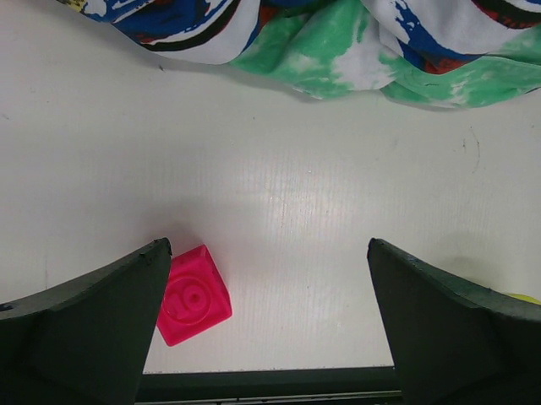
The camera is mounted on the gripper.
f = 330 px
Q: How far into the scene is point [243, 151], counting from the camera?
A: Roughly 29.6 cm.
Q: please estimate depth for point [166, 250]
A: Around 14.5 cm.
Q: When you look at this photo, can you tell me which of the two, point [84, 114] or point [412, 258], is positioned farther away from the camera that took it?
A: My answer is point [84, 114].
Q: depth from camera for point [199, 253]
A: 25.9 cm or so.
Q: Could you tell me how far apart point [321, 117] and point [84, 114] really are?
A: They're about 20.4 cm apart.
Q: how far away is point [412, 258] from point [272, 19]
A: About 22.9 cm, straight-line.
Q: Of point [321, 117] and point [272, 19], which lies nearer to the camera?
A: Closer: point [272, 19]
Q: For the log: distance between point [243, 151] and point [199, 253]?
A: Close to 9.8 cm.
